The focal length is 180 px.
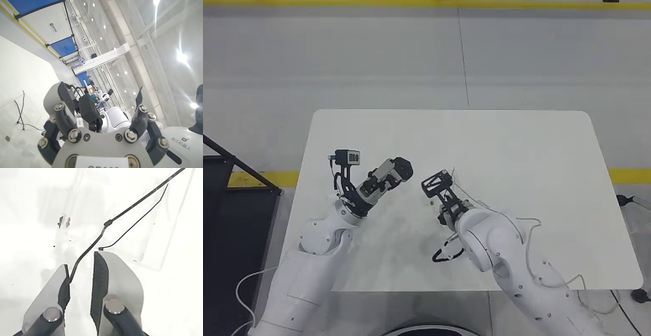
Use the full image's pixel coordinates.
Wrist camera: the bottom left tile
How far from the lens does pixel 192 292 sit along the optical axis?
0.715 ft

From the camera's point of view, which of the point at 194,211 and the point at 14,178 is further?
the point at 194,211

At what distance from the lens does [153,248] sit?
208 mm

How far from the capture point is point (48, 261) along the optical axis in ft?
0.63

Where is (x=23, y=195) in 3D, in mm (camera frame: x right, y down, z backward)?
(-81, -57, -184)

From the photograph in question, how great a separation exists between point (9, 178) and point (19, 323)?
15.2cm

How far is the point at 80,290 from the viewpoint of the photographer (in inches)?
7.87

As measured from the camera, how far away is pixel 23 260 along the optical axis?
188 millimetres

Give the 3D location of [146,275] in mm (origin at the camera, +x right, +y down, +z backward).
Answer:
(48, 27, -209)

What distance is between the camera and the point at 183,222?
0.689 ft

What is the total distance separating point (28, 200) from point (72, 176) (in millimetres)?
52

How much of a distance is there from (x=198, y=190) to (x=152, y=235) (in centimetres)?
7.3

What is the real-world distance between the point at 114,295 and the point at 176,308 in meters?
0.15

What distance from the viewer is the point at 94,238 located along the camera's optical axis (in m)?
0.20

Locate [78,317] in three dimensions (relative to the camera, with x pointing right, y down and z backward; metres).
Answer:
(-0.027, 0.072, -0.201)

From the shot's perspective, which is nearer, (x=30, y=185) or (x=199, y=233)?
(x=30, y=185)

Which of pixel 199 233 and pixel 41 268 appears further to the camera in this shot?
pixel 199 233

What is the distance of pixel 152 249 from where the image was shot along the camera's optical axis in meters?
0.21

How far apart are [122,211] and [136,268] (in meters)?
0.06

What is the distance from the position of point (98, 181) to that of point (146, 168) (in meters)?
0.05

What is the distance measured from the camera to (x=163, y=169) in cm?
20.2
